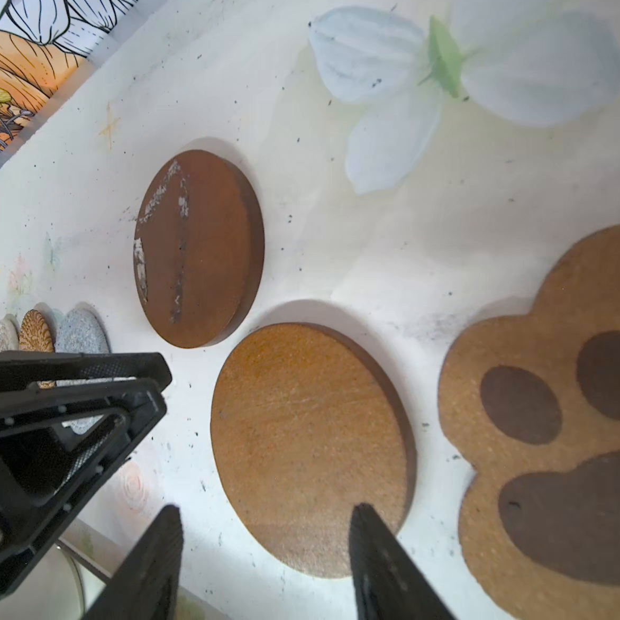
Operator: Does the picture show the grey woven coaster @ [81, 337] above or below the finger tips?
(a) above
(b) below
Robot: a
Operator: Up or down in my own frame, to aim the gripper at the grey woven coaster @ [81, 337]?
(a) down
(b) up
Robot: a
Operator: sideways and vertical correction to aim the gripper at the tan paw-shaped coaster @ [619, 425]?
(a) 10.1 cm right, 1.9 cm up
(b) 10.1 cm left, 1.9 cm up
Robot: a
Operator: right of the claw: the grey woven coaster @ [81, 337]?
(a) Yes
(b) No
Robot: b
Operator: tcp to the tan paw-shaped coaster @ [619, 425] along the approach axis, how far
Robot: 1.4 cm
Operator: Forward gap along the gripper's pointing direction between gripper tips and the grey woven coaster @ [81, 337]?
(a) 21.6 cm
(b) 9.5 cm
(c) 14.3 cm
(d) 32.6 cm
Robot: a
